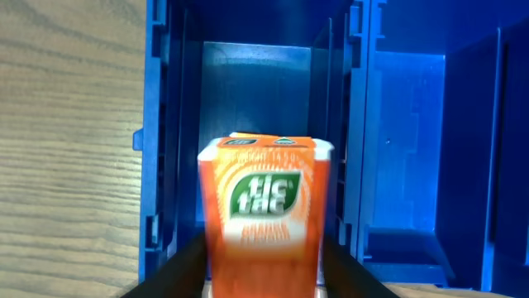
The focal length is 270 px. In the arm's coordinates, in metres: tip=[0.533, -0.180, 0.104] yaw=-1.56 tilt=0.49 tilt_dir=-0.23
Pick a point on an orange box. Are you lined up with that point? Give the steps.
Orange box: at (263, 173)
Going straight down, the gripper lands at: (259, 248)
Error right in the picture ≈ -0.001 m
Error up in the picture ≈ 0.028 m
Picture right, in the arm's axes = (cos(yaw), sin(yaw)) = (cos(-1.56), sin(-1.56)) = (0.011, -1.000)
Picture up, in the arm's axes = (-sin(yaw), cos(yaw)) = (1.000, 0.011)
Move = error right · picture right + error up · picture up = -0.001 · (0.011, -1.000) + 0.028 · (1.000, 0.011) = (0.028, 0.001) m
New position = tip + move = (0.533, -0.180) + (0.028, 0.001) = (0.561, -0.179) m
Length of the move = √(0.028² + 0.001²) = 0.028 m
Lined up (within 0.02 m)? 0.028 ≥ 0.02, so no
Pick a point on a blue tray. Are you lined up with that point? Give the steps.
Blue tray: at (388, 79)
Going straight down, the gripper lands at: (259, 248)
Error right in the picture ≈ 0.103 m
Error up in the picture ≈ 0.091 m
Picture right, in the arm's axes = (cos(yaw), sin(yaw)) = (cos(-1.56), sin(-1.56)) = (0.011, -1.000)
Picture up, in the arm's axes = (-sin(yaw), cos(yaw)) = (1.000, 0.011)
Move = error right · picture right + error up · picture up = 0.103 · (0.011, -1.000) + 0.091 · (1.000, 0.011) = (0.092, -0.102) m
New position = tip + move = (0.533, -0.180) + (0.092, -0.102) = (0.625, -0.282) m
Length of the move = √(0.092² + (-0.102)²) = 0.137 m
Lined up (within 0.02 m)? 0.137 ≥ 0.02, so no
